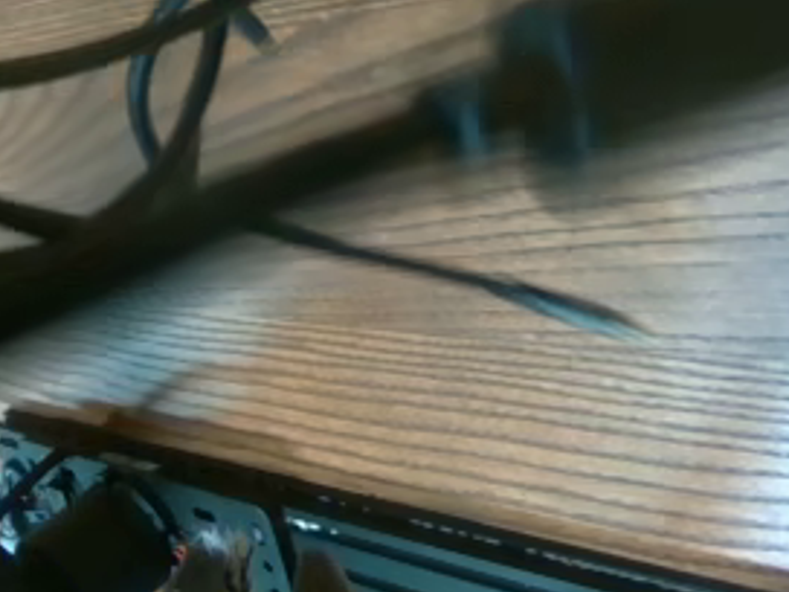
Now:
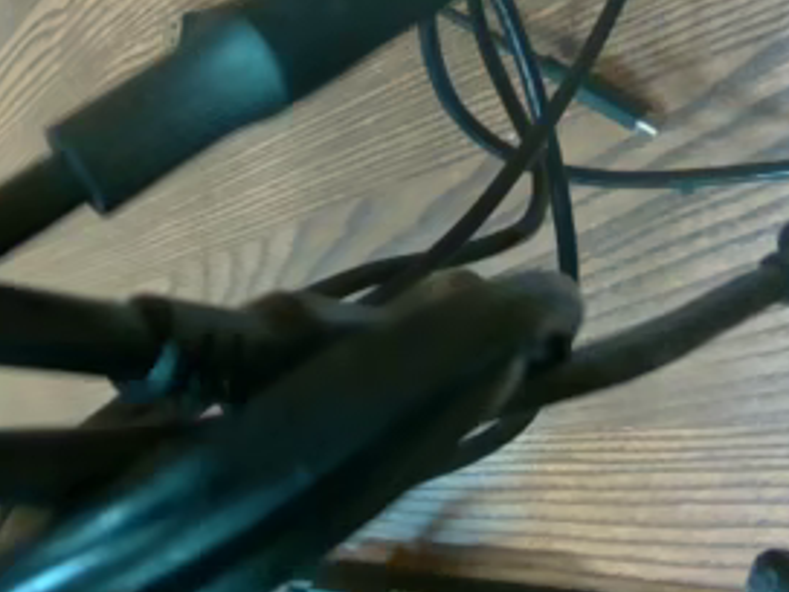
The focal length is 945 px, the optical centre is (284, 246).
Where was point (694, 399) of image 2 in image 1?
[430, 306]
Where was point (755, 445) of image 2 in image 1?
[472, 358]
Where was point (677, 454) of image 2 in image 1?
[402, 357]
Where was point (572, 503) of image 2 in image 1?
[297, 391]
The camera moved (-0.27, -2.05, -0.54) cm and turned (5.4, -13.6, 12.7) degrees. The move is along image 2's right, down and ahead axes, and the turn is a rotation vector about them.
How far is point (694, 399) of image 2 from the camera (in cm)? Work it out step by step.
Match in image 1: (430, 306)
Lens distortion: small
With the camera's turn undone = (430, 306) rotated by (-5.4, 13.6, -12.7) degrees = (695, 341)
Parallax in y = 341 - 399 = -58 px
Pixels from centre = 341 - 246 = 95 px
Depth = (focal length * move down - pixels from centre * move ahead) / parallax = (945 * (-2.05) - 95 * (-0.54)) / (-58) = (-1937.25 - (-51.3)) / (-58) = -1885.95 / (-58) = 32.5 cm
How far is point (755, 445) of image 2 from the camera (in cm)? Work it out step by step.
Match in image 1: (472, 358)
Lens distortion: small
With the camera's turn undone = (472, 358) rotated by (-5.4, 13.6, -12.7) degrees = (758, 387)
Parallax in y = 387 - 445 = -58 px
Pixels from centre = 387 - 246 = 141 px
Depth = (focal length * move down - pixels from centre * move ahead) / parallax = (945 * (-2.05) - 141 * (-0.54)) / (-58) = (-1937.25 - (-76.14)) / (-58) = -1861.11 / (-58) = 32.1 cm
